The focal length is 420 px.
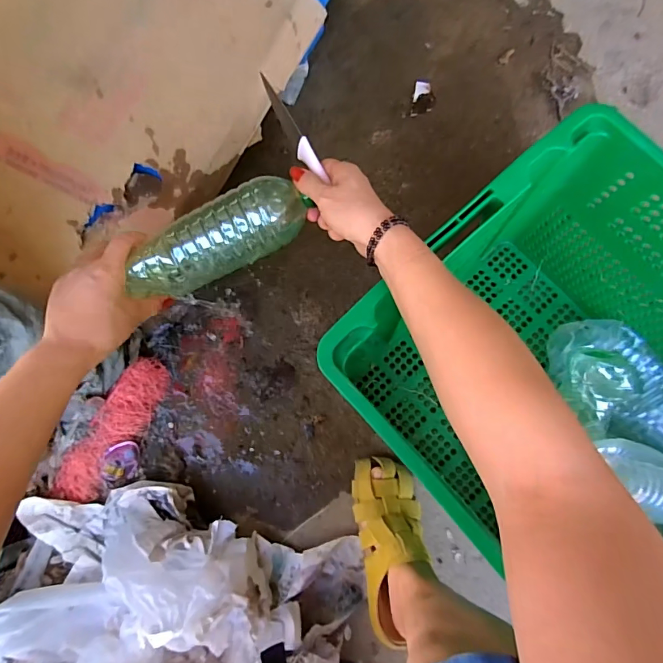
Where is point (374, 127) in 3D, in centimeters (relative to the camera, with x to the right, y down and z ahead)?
(8.2, -39.2, 80.5)

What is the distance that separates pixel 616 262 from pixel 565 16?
60.2cm

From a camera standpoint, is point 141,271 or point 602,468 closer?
point 602,468

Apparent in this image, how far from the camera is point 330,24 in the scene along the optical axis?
0.85 meters

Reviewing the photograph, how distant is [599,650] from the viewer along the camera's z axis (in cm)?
18.8

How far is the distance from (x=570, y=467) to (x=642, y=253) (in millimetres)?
417

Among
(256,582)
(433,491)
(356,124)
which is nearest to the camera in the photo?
(433,491)

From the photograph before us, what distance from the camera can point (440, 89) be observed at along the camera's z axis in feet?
2.66

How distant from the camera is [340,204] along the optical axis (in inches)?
15.64

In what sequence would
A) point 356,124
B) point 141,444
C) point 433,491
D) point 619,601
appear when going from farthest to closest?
point 356,124 > point 141,444 > point 433,491 > point 619,601

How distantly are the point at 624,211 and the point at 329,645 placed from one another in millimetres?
733

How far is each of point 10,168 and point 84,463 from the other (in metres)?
0.47

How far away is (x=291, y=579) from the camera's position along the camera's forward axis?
0.64 m

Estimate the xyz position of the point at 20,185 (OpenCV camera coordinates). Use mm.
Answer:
(-480, -226, 644)

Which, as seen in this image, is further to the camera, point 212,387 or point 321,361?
point 212,387

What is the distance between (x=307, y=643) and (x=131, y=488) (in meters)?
0.36

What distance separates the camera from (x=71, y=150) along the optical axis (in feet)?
2.14

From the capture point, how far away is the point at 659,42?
81.2cm

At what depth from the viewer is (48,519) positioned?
25.43 inches

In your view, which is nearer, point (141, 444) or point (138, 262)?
point (138, 262)

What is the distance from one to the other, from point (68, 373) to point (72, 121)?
1.711 feet

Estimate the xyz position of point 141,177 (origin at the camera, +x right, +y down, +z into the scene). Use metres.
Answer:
(-0.305, -0.247, 0.669)

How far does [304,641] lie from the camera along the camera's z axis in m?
0.61
